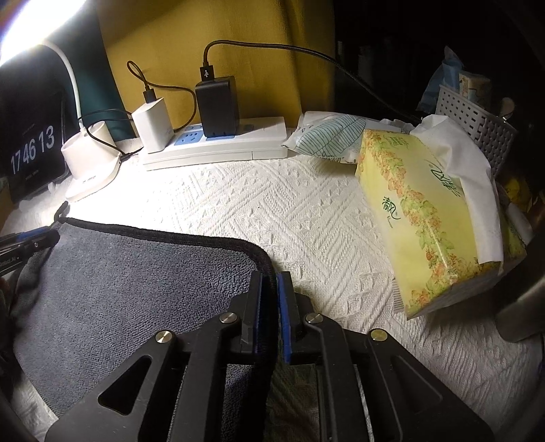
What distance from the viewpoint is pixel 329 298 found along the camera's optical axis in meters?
0.127

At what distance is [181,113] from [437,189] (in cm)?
32.5

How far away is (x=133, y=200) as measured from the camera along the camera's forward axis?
20.2cm

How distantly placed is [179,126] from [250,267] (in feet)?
0.865

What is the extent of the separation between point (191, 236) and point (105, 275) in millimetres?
88

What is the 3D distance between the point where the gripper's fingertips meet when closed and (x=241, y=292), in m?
0.021

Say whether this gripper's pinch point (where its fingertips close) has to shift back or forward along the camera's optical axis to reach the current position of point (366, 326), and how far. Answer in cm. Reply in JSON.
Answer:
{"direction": "back", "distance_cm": 1.8}

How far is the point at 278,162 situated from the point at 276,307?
0.161 m

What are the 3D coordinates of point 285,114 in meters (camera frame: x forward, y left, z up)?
(0.260, -0.022, 0.148)

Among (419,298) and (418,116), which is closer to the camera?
(419,298)

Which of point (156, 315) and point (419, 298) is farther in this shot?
point (156, 315)

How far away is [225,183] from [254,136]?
0.220 feet

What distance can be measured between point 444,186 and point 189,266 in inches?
6.66

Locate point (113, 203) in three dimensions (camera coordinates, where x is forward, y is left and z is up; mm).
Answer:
(200, 187, 22)

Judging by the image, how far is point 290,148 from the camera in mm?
182

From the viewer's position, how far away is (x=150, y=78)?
0.212 m

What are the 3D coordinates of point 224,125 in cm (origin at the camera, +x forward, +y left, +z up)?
(21.8, 5.2, 11.0)

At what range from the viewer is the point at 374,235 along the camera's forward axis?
159mm

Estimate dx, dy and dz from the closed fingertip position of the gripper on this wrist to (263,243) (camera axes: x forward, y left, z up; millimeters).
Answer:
(29, 6, 20)

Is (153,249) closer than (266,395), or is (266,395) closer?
(266,395)

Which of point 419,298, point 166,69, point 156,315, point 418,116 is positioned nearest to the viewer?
point 419,298

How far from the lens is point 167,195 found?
202mm

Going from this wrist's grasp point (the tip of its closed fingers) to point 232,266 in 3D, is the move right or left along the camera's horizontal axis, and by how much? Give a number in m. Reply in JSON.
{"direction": "left", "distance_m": 0.026}

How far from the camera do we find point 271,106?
253mm

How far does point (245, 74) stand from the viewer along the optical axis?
0.214 metres

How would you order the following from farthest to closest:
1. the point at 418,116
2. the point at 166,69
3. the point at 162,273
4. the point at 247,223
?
1. the point at 418,116
2. the point at 166,69
3. the point at 247,223
4. the point at 162,273

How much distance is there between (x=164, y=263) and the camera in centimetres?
14.0
